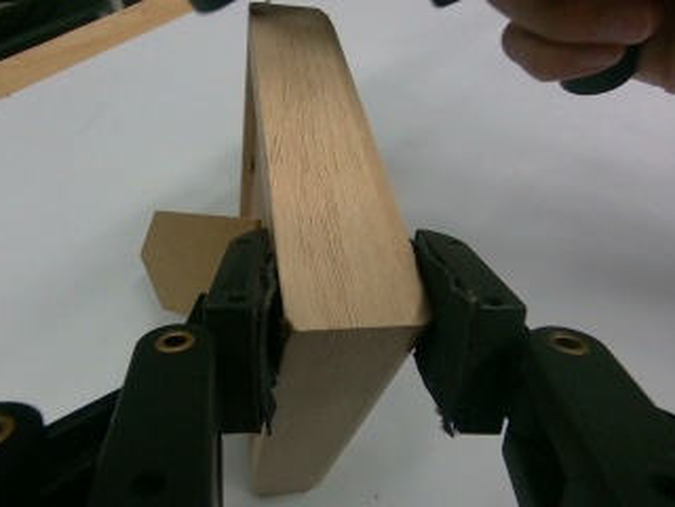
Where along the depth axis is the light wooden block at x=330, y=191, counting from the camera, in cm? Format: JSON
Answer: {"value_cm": 9.7}
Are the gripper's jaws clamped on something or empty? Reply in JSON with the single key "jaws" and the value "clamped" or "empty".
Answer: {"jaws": "clamped"}
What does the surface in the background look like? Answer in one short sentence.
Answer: It is a plain, smooth white surface.
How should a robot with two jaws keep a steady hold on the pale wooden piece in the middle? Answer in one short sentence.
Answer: Press the jaws evenly against its two opposite sides and keep a firm grip while moving it.
